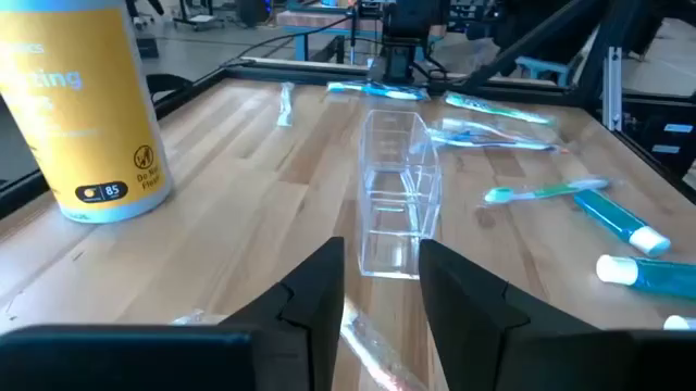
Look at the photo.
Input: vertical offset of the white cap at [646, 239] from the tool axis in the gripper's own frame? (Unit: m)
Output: 0.07 m down
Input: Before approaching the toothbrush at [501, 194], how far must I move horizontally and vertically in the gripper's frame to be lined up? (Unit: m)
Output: 0.14 m right, 0.06 m down
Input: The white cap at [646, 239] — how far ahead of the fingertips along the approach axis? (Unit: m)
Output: about 0.16 m
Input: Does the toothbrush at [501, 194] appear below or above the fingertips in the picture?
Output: above
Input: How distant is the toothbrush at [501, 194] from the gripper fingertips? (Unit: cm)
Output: about 28 cm
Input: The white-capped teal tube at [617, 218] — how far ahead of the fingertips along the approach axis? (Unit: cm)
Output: about 20 cm
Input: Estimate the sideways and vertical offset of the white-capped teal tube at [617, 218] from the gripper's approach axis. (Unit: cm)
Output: 23 cm right, 7 cm down
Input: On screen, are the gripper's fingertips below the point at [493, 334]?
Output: no
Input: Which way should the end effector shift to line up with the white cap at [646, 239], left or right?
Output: right
